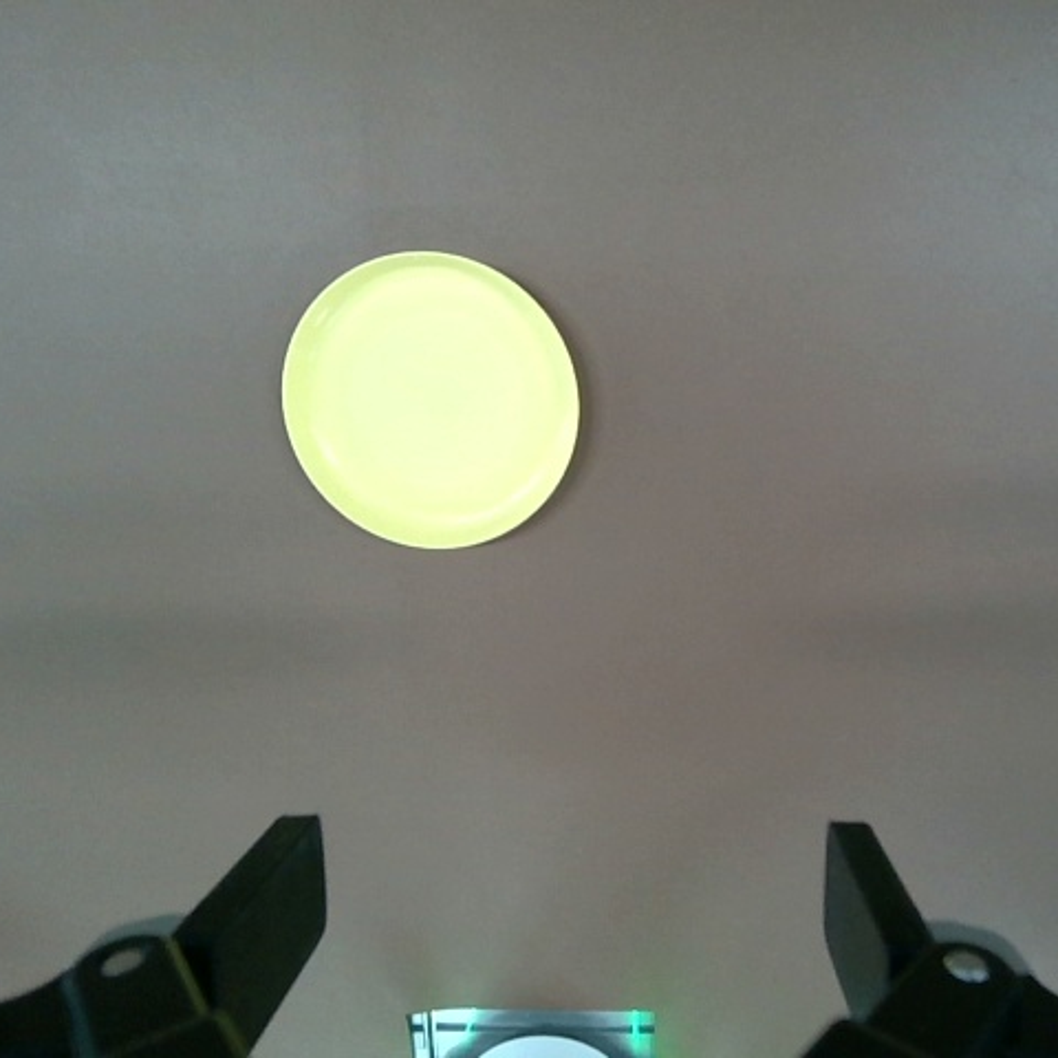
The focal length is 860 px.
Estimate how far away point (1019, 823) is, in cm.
63.0
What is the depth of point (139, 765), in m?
0.623
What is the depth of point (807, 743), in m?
0.613
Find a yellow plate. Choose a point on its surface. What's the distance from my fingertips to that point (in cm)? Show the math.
Where the fingertips would meet: pixel (584, 843), depth ≈ 16.4 cm
Yellow plate: pixel (430, 402), depth ≈ 54.7 cm
Forward = object depth - fingertip depth = 54.7 - 16.4 = 38.3 cm
Right of the fingertips ≈ -12.4 cm
Down from the fingertips ≈ -14.3 cm
Total distance = √(forward² + right² + down²) = √(38.3² + (-12.4)² + (-14.3)²) = 42.7 cm
